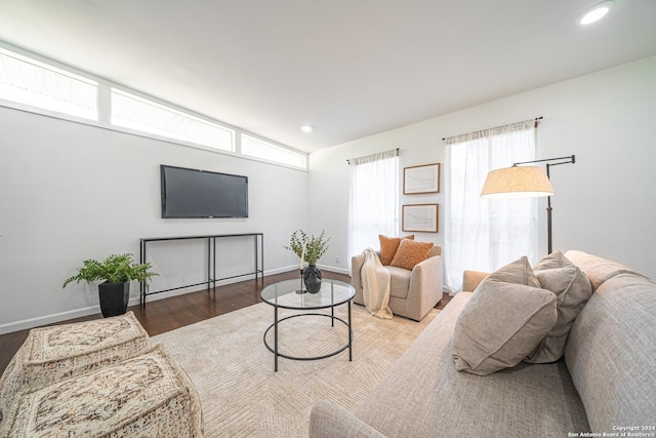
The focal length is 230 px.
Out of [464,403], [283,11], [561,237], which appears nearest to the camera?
[464,403]

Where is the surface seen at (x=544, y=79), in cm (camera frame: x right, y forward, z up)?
(237, 252, 152)

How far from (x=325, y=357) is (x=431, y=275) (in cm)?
150

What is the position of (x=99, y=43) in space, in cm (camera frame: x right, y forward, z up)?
(-210, 212, 161)

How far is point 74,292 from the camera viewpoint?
2539 mm

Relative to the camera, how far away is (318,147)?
4836mm

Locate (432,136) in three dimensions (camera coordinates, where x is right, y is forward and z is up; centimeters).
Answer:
(157, 349, 124)

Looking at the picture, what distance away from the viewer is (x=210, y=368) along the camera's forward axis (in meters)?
1.70

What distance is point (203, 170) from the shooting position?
3510 millimetres

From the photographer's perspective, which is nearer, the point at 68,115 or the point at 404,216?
the point at 68,115

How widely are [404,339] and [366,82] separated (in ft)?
8.84

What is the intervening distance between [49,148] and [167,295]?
207cm

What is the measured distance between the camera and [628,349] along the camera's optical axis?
1.91 ft

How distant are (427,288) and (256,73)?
2963 mm

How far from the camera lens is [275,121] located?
364 cm

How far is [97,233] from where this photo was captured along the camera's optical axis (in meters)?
2.67

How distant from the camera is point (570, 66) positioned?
2.31 m

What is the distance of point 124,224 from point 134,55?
1871mm

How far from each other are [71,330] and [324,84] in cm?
293

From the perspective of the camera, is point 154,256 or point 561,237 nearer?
point 561,237

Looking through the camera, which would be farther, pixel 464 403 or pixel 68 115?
pixel 68 115

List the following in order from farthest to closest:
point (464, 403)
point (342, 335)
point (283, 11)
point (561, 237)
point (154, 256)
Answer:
1. point (154, 256)
2. point (561, 237)
3. point (342, 335)
4. point (283, 11)
5. point (464, 403)

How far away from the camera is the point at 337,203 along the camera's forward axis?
15.3 ft
